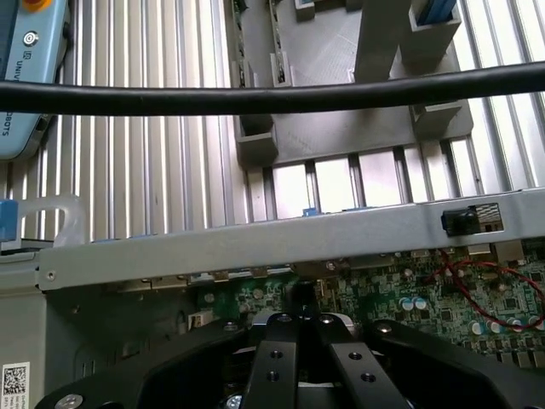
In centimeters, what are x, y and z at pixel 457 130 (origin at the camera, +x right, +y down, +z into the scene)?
(16.0, -6.7, 28.5)

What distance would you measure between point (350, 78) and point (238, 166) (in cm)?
13.1

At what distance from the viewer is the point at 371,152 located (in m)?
0.298

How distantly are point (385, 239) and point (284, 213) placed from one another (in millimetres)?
183

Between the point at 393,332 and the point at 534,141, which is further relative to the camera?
the point at 534,141

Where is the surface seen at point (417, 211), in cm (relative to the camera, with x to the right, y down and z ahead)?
(5.2, 0.1, 12.0)

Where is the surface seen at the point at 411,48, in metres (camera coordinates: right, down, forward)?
(0.119, -0.136, 0.282)

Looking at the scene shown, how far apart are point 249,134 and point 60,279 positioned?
195 mm

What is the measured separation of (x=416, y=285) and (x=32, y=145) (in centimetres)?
38.6

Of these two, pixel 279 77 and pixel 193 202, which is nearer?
pixel 279 77

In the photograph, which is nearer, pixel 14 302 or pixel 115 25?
pixel 14 302

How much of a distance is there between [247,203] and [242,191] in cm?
1.2

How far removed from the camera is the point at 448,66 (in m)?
0.296

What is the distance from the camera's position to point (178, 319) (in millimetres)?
261

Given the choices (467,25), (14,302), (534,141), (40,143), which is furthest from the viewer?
(40,143)

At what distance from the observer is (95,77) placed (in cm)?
35.7

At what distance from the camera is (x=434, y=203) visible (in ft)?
0.394

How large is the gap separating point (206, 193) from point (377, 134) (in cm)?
16.4

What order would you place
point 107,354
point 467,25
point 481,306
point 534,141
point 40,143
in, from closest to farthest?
point 107,354, point 481,306, point 534,141, point 467,25, point 40,143

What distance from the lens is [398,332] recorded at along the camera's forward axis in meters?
0.106

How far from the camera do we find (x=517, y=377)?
77 millimetres

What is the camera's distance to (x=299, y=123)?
30.8 centimetres

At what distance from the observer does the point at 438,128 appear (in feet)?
0.922
